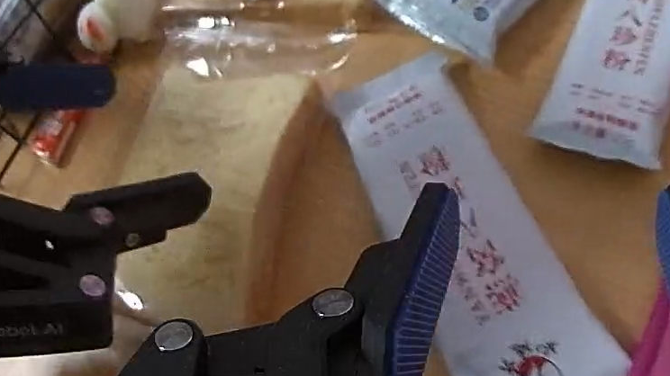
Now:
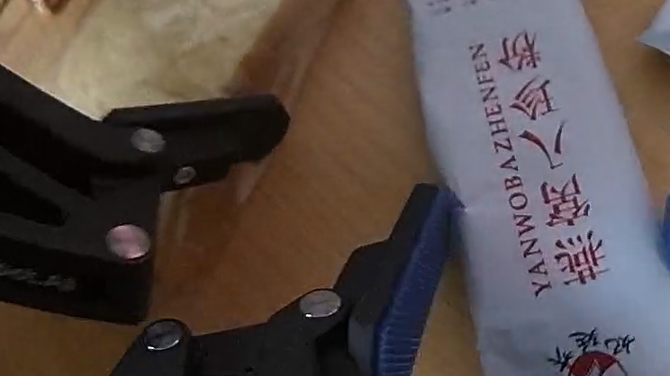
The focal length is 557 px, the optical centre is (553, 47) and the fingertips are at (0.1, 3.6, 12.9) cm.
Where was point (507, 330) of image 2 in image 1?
[464, 353]
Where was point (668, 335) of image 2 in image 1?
[582, 337]
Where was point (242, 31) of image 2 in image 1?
[255, 167]
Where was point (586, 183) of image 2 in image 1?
[498, 243]
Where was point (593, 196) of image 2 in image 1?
[505, 251]
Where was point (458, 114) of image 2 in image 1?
[400, 211]
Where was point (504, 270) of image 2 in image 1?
[453, 311]
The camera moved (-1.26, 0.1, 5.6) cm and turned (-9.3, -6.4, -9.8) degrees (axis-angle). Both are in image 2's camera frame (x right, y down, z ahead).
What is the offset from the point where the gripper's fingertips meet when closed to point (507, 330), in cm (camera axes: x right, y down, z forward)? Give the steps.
In image 1: (464, 353)
Lens distortion: too large to triangulate
Depth by eye ≈ 11.2 cm
Right of the camera ≈ -1.0 cm
Down from the camera ≈ 6.3 cm
Offset = (right, down, depth) - fingertips = (-1.0, 6.3, 11.2) - (0.1, 3.6, 12.9) = (-1.1, 2.7, -1.7) cm
Between the fingers? no
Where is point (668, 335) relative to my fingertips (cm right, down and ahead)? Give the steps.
In image 1: (582, 337)
Lens distortion: large, but it mostly cancels out here
With the camera's turn undone = (582, 337) rotated by (9.3, 6.4, 9.8) degrees = (601, 238)
Shift in y = 238 - 335 = -97 px
Pixels from centre = 238 - 47 = 191 px
Depth = (focal length * move down - pixels from centre * move ahead) / shift = (557 * 0.1 - 191 * 5.6) / (-97) = (55.7 - 1069.6) / (-97) = -1013.9 / (-97) = 10.5 cm
Right of the camera ≈ 2.4 cm
Down from the camera ≈ 6.2 cm
Offset = (right, down, depth) - fingertips = (2.4, 6.2, 10.5) - (0.1, 3.6, 12.9) = (2.3, 2.6, -2.4) cm
Between the fingers? maybe
